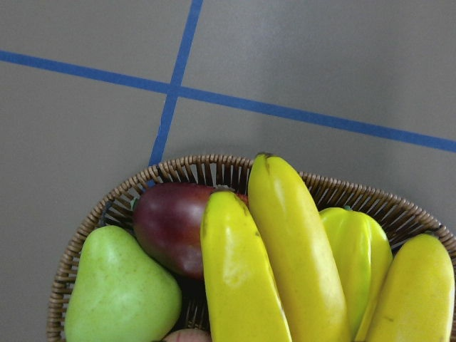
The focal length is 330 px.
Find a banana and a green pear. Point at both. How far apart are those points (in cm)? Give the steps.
Banana: pixel (246, 311), depth ≈ 16.3 cm
Green pear: pixel (125, 298), depth ≈ 20.0 cm
Offset across the image ≈ 7.2 cm
Depth offset = 20.0 - 16.3 = 3.7 cm
Distance = √(offset across the image² + depth offset²) = √(7.2² + 3.7²) = 8.1 cm
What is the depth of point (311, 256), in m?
0.180
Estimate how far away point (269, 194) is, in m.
0.195
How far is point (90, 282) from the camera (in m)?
0.207
